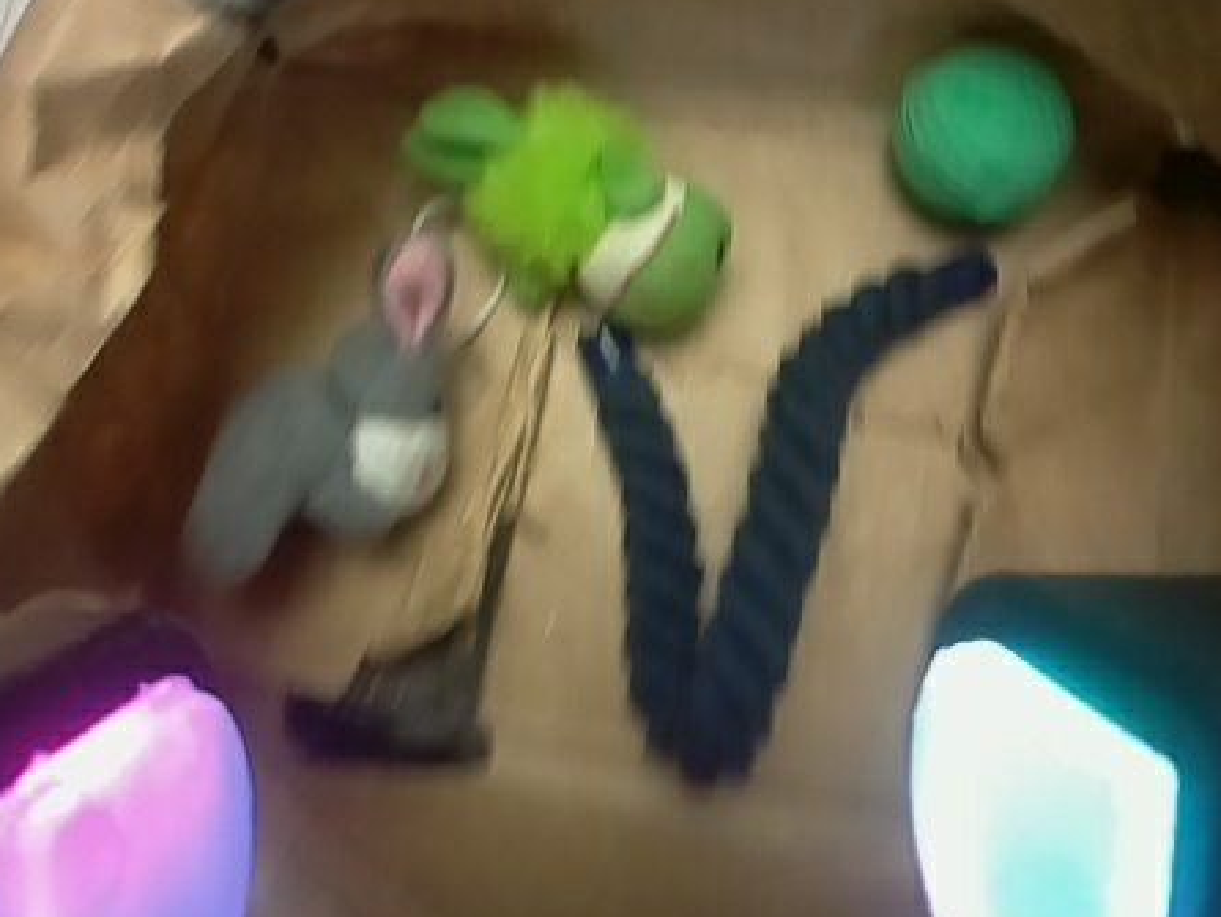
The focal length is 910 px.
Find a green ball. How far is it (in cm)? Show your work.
Location: (984, 124)
Edges: (900, 113), (1069, 158)
Size in the image = √((1069 - 900)² + (158 - 113)²) = 175 px
Actual size ≈ 4.0 cm
Distance = focal length · actual size / size in the image = 910 · 4.0 / 175 = 20.8 cm
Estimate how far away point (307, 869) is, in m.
0.210
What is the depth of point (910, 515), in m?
0.216
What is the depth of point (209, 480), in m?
0.193
